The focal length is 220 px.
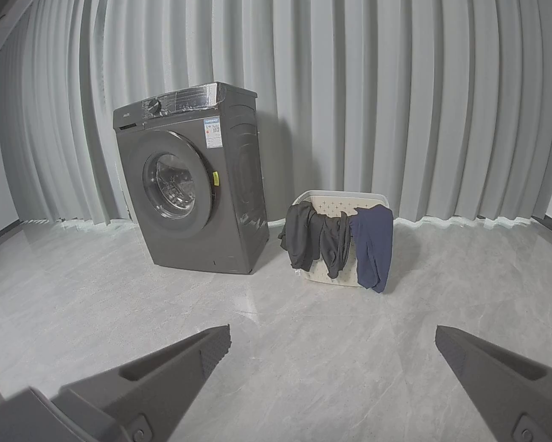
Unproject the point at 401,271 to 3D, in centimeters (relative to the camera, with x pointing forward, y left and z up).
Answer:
(91.8, -58.3, -24.4)

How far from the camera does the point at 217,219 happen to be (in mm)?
955

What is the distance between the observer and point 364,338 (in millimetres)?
653

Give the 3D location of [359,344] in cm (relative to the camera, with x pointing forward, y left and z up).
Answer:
(63.4, -25.7, -41.2)

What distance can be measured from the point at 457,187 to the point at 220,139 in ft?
4.665

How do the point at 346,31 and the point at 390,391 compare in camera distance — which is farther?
the point at 346,31

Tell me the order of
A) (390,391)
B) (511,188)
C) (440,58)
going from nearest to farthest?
(390,391) < (440,58) < (511,188)

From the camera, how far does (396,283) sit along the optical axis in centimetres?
85.3

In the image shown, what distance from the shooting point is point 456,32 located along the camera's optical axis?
0.745 m

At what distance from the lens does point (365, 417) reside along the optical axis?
42.5 cm

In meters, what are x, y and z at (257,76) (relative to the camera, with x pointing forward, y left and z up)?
(1.148, 0.140, 0.823)

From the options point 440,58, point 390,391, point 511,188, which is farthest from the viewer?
point 511,188

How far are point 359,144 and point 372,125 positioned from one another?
147 mm

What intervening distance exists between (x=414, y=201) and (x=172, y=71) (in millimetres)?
1797

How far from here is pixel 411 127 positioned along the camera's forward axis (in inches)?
43.26

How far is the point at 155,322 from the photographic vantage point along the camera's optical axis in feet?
2.779

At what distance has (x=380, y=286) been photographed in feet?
2.429

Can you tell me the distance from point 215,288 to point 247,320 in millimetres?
271

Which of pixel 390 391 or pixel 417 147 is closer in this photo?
pixel 390 391

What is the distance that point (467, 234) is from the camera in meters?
1.077

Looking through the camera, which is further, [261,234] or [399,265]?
[261,234]

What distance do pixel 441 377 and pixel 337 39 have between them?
1559mm

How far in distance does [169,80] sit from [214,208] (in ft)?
3.438
